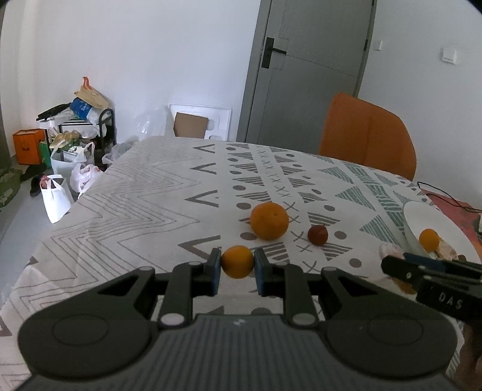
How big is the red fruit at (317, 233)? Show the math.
True span ≈ 2.5 cm
Endpoints: (317, 224), (317, 246)
Span in pixels = 246 - 224 = 22 px
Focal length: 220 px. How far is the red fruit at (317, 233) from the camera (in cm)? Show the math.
Depth = focal length · true span / span in pixels = 220 · 2.5 / 22 = 25.0 cm
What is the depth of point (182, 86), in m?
1.424
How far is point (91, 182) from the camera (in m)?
1.177
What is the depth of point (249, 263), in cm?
13.3
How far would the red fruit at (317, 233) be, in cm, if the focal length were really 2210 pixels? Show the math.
Depth = focal length · true span / span in pixels = 2210 · 2.5 / 22 = 251.1 cm
